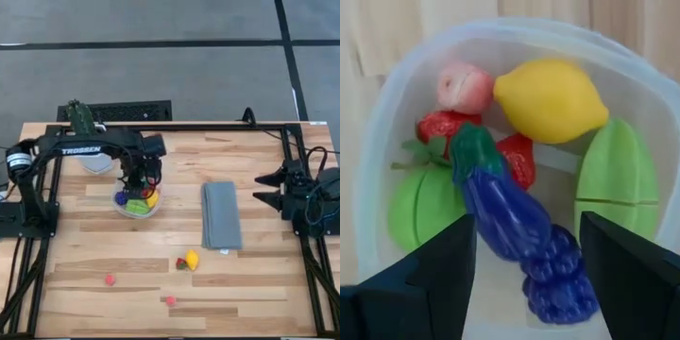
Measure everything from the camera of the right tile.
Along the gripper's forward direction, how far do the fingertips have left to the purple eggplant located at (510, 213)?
3.1 cm
